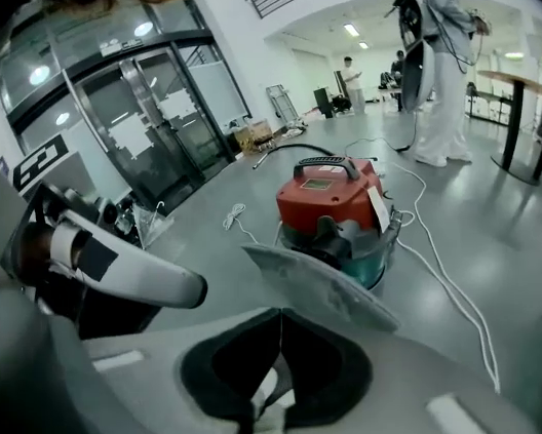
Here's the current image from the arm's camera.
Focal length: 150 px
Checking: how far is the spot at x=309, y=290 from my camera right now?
Close to 21.5 centimeters.
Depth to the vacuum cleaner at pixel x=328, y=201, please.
The camera is 24.8 centimeters from the vacuum cleaner at pixel x=328, y=201.
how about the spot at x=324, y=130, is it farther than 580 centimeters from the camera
no
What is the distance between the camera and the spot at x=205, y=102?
224.4 centimeters, roughly.
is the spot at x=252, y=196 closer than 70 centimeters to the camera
no
